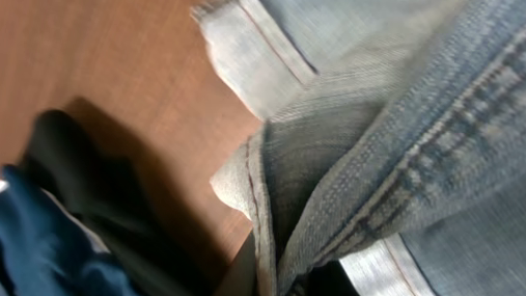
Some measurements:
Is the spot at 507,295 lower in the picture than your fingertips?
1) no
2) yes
2) yes
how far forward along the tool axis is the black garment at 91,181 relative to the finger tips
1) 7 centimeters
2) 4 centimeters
1) 7 centimeters
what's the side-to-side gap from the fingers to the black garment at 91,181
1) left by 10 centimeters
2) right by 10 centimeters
1) left by 10 centimeters
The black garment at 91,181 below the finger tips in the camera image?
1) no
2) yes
1) no
